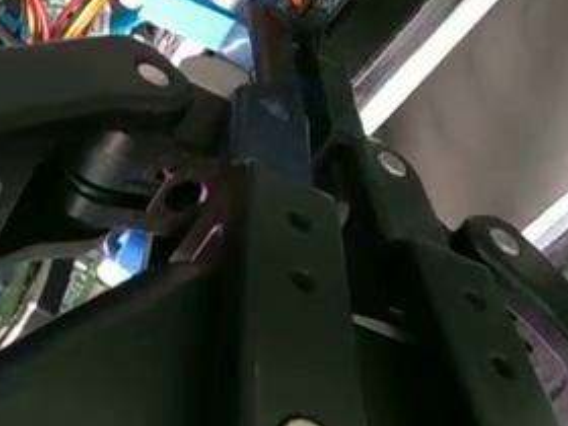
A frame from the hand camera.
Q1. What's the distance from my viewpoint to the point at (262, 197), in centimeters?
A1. 9.4 centimeters

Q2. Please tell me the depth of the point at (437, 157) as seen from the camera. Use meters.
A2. 0.273 meters

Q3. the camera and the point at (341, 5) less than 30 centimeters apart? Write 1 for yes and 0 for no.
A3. 1

